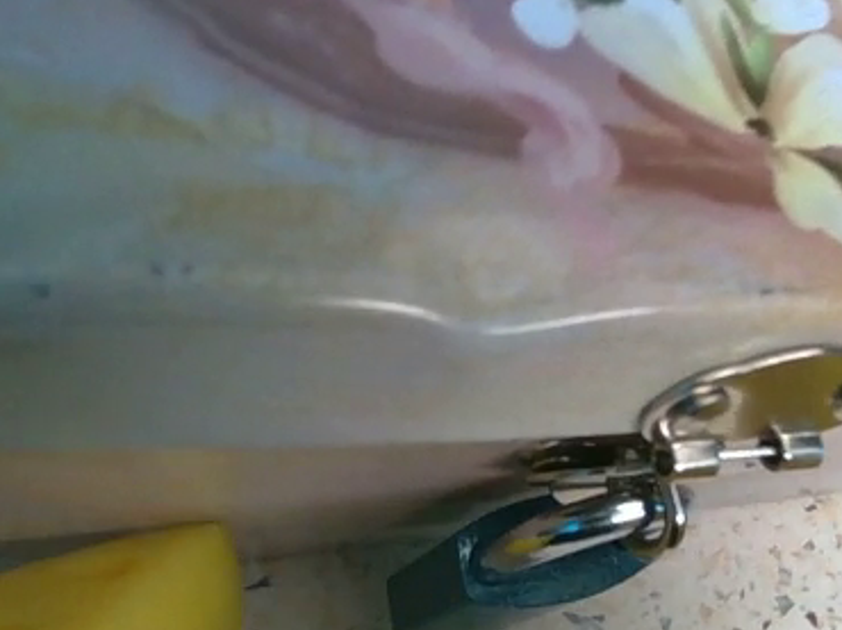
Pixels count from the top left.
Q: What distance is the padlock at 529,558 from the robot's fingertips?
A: Around 0.6 centimeters.
